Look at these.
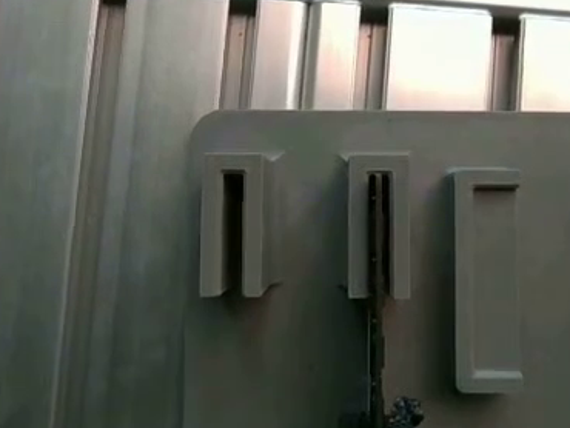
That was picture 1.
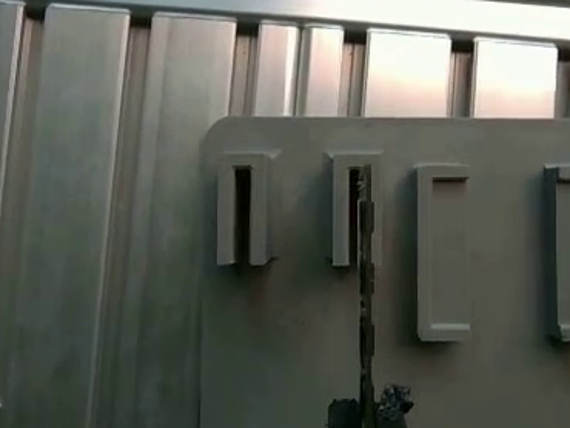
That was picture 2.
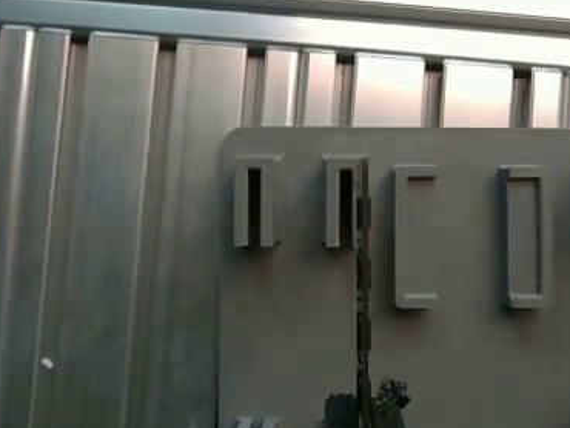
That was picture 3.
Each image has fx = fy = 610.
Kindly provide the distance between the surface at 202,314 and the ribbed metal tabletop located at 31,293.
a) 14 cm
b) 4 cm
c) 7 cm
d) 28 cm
c)

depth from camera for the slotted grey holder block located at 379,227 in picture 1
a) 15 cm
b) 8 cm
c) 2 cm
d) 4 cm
a)

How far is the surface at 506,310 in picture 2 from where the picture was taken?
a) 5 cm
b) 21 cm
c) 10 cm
b)

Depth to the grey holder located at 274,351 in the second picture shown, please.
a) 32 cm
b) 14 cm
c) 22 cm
c)

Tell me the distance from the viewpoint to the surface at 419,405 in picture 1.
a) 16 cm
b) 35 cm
a)

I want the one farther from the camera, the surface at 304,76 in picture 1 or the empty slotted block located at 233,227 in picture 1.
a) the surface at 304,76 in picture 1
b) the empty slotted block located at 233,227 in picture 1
a)

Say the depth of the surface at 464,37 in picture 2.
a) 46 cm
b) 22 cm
b)

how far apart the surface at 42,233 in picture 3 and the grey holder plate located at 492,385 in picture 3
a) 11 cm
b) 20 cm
b)

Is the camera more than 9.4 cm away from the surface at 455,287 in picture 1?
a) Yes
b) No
a)

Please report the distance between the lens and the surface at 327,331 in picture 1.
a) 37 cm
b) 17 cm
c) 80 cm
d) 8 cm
b)

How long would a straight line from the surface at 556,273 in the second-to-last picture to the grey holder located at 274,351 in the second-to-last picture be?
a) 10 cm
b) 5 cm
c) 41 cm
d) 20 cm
a)

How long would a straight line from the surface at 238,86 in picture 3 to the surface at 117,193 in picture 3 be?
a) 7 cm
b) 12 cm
a)

